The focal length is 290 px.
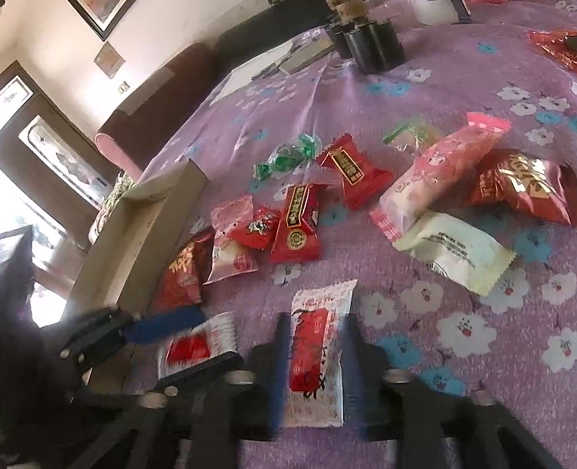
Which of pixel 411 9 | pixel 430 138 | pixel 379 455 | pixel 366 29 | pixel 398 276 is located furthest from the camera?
pixel 411 9

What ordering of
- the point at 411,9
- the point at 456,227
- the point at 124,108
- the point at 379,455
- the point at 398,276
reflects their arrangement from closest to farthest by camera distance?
1. the point at 379,455
2. the point at 456,227
3. the point at 398,276
4. the point at 411,9
5. the point at 124,108

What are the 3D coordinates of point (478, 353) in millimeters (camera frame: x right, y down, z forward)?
(80, 50, 96)

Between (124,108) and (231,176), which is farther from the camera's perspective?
(124,108)

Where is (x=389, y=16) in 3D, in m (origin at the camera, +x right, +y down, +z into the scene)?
(0.149, -0.348, 0.345)

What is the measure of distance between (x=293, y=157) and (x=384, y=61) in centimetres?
15.8

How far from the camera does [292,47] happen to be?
0.56 meters

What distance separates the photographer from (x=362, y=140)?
22.3 cm

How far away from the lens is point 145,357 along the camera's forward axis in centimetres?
21.5

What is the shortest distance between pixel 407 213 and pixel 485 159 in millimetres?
56

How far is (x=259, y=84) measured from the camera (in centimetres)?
50.0

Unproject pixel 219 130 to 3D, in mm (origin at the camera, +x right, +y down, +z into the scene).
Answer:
(-111, -164, 433)

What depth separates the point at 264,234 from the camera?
19.8cm

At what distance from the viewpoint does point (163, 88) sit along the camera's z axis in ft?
4.57

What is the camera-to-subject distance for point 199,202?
319 millimetres

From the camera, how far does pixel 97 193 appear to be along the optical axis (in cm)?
281.1

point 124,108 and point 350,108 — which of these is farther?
point 124,108

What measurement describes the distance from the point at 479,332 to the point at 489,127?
0.11m

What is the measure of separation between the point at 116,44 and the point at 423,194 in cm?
268.9

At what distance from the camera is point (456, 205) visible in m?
0.14

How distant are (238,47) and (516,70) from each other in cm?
166.8

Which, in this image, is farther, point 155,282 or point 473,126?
point 155,282

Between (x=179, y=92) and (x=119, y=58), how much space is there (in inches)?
44.31
